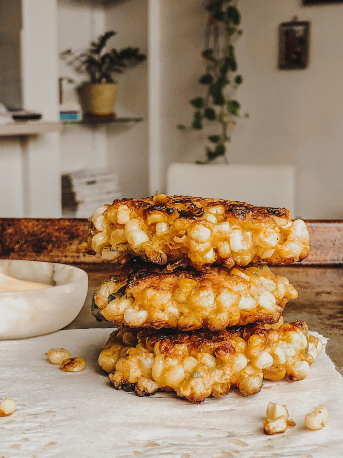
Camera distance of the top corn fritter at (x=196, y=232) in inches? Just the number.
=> 12.5
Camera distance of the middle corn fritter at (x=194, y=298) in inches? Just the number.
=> 12.6
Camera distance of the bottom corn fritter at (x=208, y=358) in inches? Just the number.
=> 13.0
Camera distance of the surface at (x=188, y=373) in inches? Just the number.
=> 12.9
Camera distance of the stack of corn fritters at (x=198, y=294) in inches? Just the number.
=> 12.6
